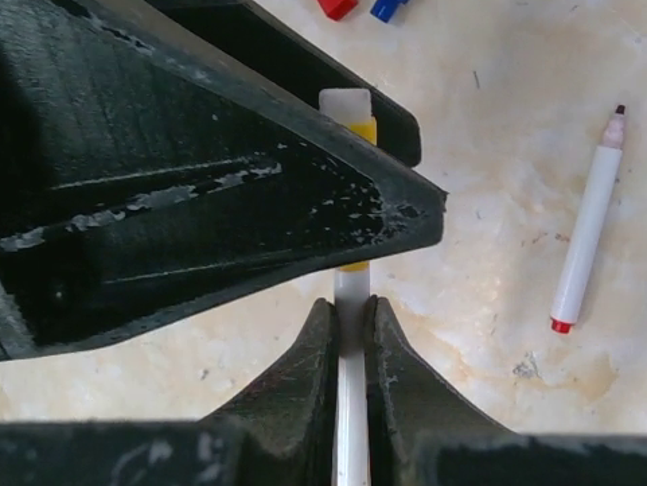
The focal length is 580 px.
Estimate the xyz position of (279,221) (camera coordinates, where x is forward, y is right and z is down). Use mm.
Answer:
(112, -8, -4)

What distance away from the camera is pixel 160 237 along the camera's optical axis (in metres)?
0.113

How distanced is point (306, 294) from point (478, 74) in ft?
0.416

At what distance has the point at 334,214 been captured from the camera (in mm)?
112

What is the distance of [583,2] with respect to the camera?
0.205 metres

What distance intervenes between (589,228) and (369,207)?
0.424 feet

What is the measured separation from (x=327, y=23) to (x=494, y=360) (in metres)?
0.164

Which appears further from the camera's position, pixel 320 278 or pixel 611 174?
pixel 320 278

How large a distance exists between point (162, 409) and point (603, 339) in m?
0.239

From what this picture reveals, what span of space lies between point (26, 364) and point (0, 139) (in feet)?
1.121

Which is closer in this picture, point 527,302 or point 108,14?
point 108,14

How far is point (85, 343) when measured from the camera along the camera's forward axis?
0.358 feet

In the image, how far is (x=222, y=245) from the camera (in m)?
0.114

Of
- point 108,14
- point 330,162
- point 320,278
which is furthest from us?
point 320,278

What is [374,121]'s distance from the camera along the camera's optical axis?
128mm

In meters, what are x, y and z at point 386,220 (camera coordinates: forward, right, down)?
(0.114, 0.013, -0.005)

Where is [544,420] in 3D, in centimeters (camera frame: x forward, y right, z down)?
(22.8, 8.9, 7.2)

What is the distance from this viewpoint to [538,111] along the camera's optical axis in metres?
0.217

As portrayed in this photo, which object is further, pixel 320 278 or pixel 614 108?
pixel 320 278

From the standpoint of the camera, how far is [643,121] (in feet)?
0.652

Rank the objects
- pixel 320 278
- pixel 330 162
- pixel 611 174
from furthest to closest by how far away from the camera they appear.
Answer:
pixel 320 278, pixel 611 174, pixel 330 162

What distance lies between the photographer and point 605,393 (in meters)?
0.215
